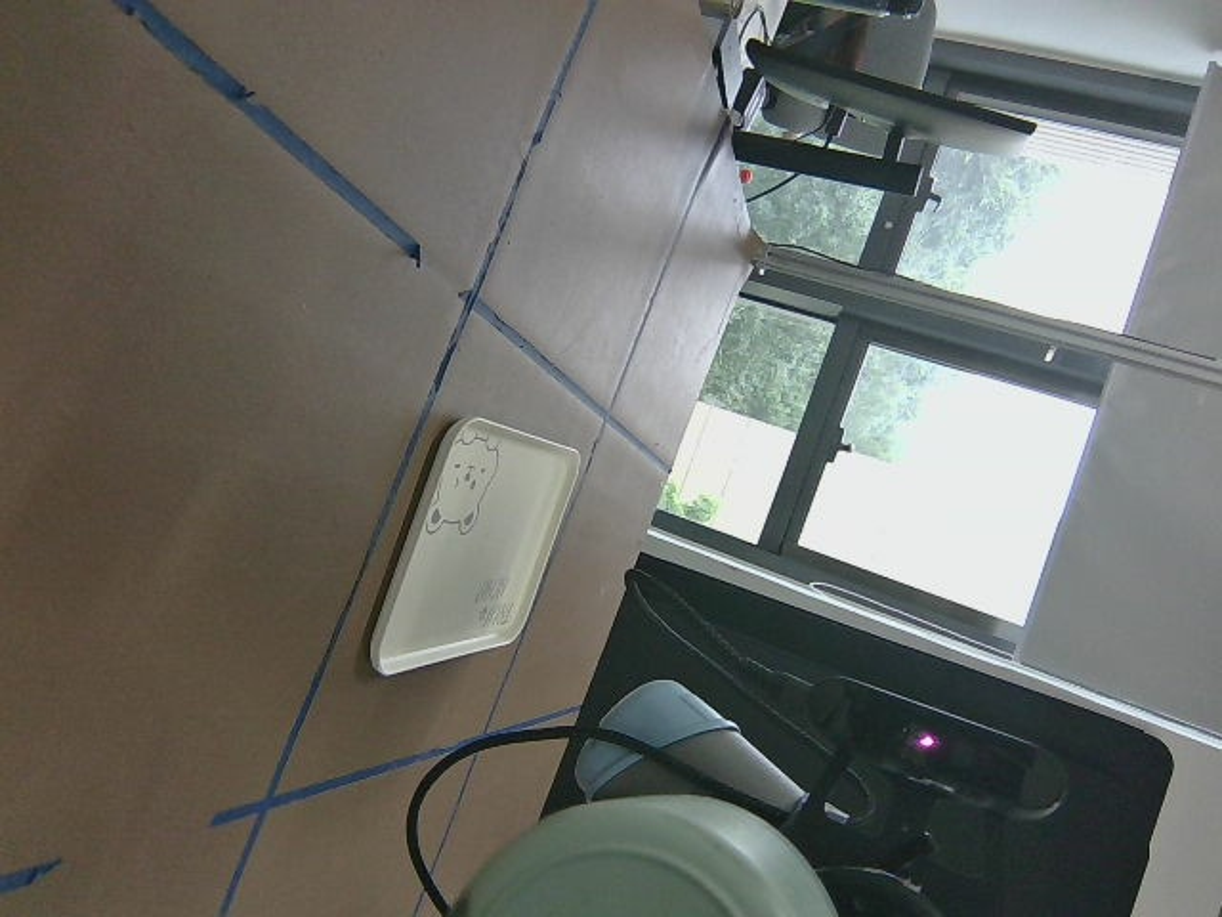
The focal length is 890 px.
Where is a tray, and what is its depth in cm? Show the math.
Location: (482, 535)
Endpoints: (436, 662), (519, 432)
Span in pixels = √((519 - 436)² + (662 - 432)²) = 245 px
True span ≈ 22.4 cm
Distance = focal length · true span / span in pixels = 890 · 22.4 / 245 = 81.4 cm
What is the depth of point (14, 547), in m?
0.381
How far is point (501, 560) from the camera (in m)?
0.892
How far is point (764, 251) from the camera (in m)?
1.448
